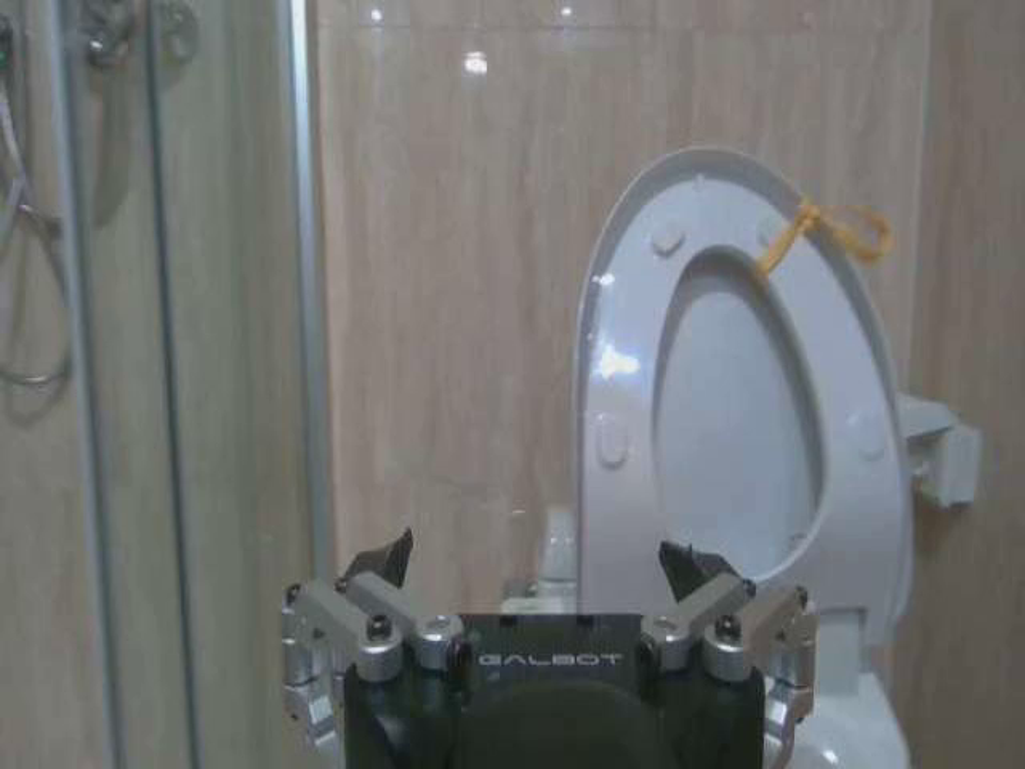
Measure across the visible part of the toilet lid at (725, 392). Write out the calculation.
True size ≈ 36.8 cm
Opposite edges: (575, 392), (892, 392)
Apparent size = 892 − 575 = 317 px
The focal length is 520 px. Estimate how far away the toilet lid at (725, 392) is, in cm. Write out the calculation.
Depth = focal length × true size / apparent size = 520 × 36.8 / 317 = 60.4 cm
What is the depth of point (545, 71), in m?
0.896
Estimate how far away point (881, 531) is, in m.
0.585
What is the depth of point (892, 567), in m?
0.591
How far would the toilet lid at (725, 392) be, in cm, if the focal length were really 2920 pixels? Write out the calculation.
Depth = focal length × true size / apparent size = 2920 × 36.8 / 317 = 339.0 cm
